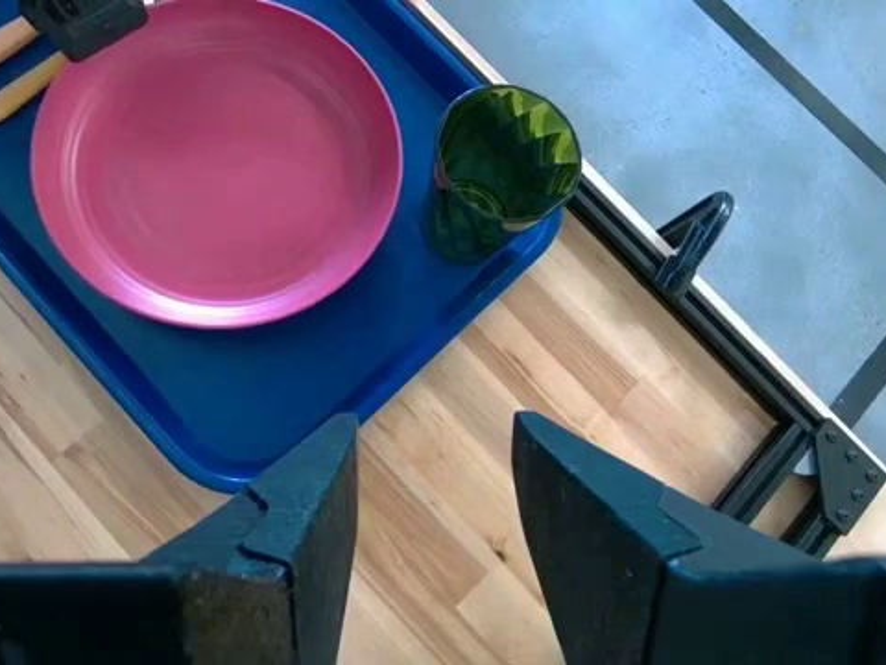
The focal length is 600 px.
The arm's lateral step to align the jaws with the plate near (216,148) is 13.7cm left.
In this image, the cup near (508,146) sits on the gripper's right.
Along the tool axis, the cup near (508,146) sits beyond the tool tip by 31.4cm.
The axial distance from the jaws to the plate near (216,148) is 36.8cm.
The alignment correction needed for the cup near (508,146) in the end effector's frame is 6.9cm right and 3.3cm up.
